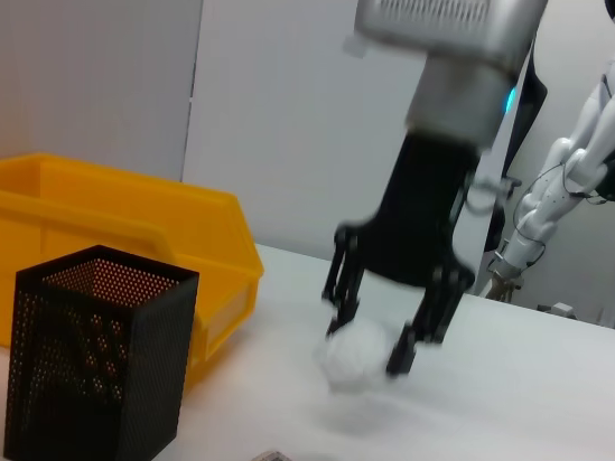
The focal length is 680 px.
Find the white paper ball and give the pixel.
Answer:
(354,357)

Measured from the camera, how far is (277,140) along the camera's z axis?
0.868 m

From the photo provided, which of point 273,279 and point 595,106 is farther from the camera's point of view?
point 595,106

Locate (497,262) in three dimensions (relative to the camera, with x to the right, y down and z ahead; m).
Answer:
(0.593, 0.099, 2.120)

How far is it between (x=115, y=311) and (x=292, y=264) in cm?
47.4

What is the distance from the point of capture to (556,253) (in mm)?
2641

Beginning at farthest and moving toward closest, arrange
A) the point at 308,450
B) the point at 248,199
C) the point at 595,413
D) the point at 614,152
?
the point at 614,152
the point at 248,199
the point at 595,413
the point at 308,450

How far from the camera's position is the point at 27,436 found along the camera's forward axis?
379mm

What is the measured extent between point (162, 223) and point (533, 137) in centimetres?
226.2

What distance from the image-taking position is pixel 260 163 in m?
0.880

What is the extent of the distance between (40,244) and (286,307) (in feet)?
0.877

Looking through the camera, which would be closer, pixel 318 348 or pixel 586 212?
pixel 318 348

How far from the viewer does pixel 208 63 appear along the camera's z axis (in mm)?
864

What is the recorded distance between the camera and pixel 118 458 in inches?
14.38

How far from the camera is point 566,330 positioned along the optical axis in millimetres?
740

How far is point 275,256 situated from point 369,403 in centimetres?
34.7

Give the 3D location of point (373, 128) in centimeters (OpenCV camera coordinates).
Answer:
(8.2, -12.7, 83.9)

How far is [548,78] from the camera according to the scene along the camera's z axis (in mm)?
2536
